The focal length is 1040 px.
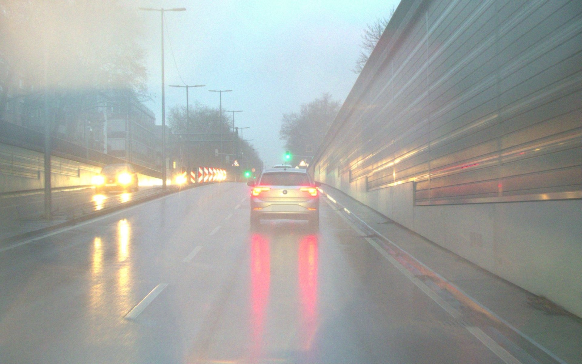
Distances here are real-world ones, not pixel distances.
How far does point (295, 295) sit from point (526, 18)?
13600mm

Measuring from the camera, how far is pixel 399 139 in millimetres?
25412

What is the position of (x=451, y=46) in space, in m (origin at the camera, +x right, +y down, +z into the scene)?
(2.68, -2.16, 17.17)

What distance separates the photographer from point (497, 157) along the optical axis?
517 inches

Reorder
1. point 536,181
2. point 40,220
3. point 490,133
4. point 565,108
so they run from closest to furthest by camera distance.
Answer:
point 565,108, point 536,181, point 490,133, point 40,220

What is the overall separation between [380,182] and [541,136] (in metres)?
20.1

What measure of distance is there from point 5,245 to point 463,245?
8094 millimetres

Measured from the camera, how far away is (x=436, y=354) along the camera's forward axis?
861 centimetres

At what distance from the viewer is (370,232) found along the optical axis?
24198 millimetres

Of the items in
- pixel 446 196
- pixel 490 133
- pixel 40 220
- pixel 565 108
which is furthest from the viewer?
pixel 40 220

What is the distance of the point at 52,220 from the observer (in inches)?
981

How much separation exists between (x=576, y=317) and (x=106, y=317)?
4681mm

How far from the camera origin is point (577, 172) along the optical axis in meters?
9.63

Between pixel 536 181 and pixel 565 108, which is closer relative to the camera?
pixel 565 108

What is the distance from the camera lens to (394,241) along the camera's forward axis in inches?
788

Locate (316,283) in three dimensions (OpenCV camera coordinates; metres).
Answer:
(0.63, 2.44, 24.33)

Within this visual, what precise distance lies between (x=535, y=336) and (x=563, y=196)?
181 centimetres

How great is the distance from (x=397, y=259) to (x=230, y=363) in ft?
31.1

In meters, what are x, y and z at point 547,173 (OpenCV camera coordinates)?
(2.67, -0.04, 10.75)

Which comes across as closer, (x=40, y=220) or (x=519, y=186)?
(x=519, y=186)

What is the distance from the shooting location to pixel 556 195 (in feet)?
33.9

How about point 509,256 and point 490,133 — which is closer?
point 509,256

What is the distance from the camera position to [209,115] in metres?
66.6
